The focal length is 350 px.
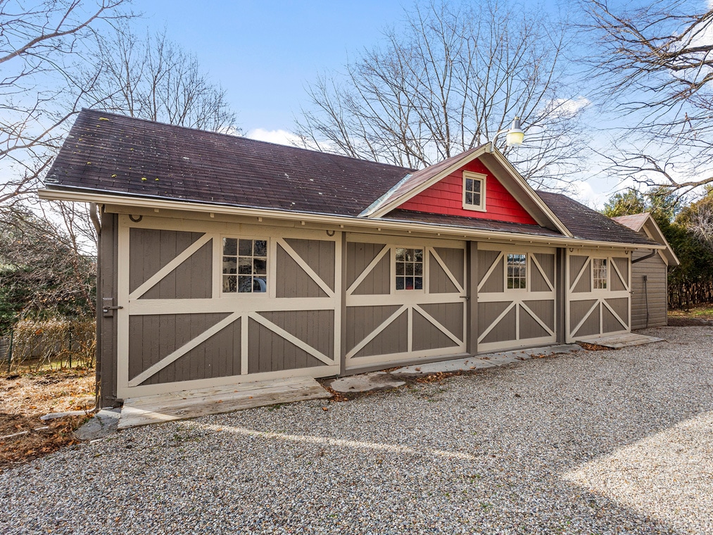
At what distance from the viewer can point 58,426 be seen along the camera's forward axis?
4082 mm

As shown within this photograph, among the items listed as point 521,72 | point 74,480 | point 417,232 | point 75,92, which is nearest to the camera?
point 74,480

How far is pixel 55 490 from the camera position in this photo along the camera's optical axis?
2.88 metres

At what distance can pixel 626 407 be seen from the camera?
4.48 metres

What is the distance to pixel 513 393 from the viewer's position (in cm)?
504

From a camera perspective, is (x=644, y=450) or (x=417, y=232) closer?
(x=644, y=450)

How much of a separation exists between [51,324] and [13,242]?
2.18 meters

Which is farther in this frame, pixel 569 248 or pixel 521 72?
pixel 521 72

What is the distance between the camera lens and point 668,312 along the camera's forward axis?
15349 millimetres

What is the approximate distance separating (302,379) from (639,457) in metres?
4.19

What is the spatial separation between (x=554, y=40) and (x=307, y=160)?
14.4 meters

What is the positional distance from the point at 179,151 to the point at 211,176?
112cm

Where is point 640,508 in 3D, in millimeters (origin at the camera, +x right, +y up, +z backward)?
(2094, -1777, -2494)

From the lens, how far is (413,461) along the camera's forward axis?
127 inches

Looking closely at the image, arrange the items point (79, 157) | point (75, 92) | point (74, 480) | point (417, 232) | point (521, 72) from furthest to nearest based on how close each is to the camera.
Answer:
point (521, 72), point (75, 92), point (417, 232), point (79, 157), point (74, 480)

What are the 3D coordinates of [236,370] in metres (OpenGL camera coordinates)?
(-1.74, -1.50, -5.20)

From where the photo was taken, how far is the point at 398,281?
656 centimetres

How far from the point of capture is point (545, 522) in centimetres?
236

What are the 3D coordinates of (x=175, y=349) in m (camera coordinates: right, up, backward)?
(-2.42, -1.10, -4.85)

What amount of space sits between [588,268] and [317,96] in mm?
13979

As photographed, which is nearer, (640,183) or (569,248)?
(640,183)

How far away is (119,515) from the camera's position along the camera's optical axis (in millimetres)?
2564

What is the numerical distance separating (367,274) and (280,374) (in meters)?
2.18
